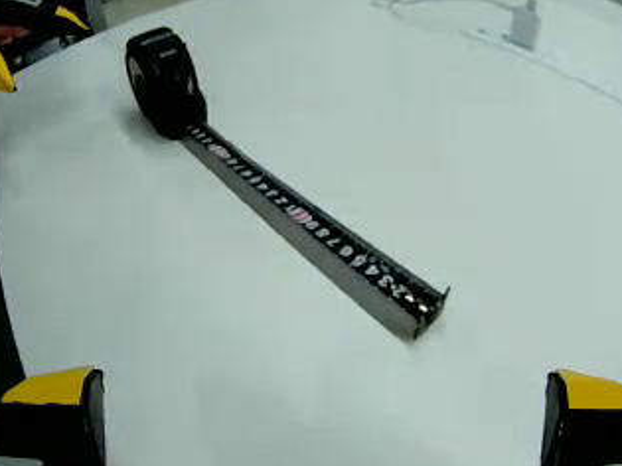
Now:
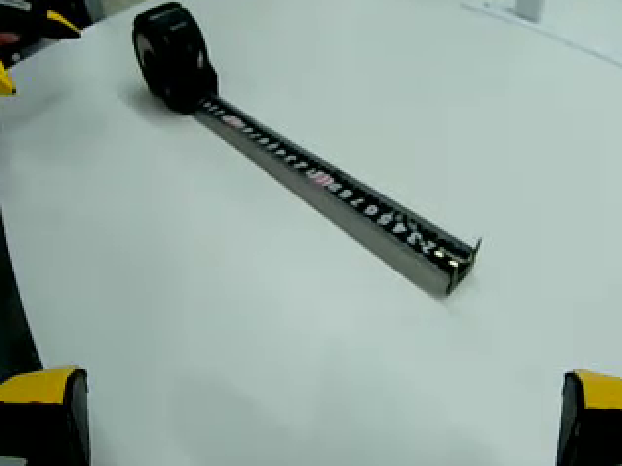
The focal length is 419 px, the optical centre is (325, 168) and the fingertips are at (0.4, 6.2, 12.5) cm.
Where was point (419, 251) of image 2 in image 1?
[389, 295]
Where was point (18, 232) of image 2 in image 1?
[8, 242]
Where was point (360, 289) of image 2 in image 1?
[330, 328]
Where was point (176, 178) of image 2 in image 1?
[161, 202]
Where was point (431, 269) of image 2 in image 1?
[400, 313]
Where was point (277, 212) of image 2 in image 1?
[255, 244]
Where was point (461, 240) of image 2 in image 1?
[432, 286]
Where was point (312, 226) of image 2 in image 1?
[288, 261]
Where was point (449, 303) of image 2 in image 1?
[417, 346]
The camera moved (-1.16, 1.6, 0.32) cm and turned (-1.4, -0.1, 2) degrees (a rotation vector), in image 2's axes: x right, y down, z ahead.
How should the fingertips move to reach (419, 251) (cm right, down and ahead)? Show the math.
Match in image 1: (389, 295)
Lens distortion: small
With the camera's turn undone = (389, 295) rotated by (1.4, 0.1, -2) degrees = (393, 282)
Disparity in y = 282 - 251 = 31 px
Pixels from centre = 282 - 168 = 114 px
Depth = (focal length × move down - pixels from centre × move ahead) / disparity = (419 × 1.6 - 114 × 0.32) / 31 = (670.4 - 36.48) / 31 = 633.92 / 31 = 20.4 cm
Right of the camera ≈ 4.8 cm
Down from the camera ≈ 4.2 cm
Offset = (right, down, depth) - fingertips = (4.8, 4.2, 20.4) - (0.4, 6.2, 12.5) = (4.4, -2.0, 7.9) cm
Between the fingers? no
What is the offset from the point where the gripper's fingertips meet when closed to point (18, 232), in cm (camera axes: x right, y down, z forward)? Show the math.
Match in image 1: (8, 242)
Lens distortion: too large to triangulate
Depth ≈ 23.4 cm
Right of the camera ≈ -21.5 cm
Down from the camera ≈ 4.4 cm
Offset = (right, down, depth) - fingertips = (-21.5, 4.4, 23.4) - (0.4, 6.2, 12.5) = (-21.9, -1.8, 10.9) cm
Between the fingers? no
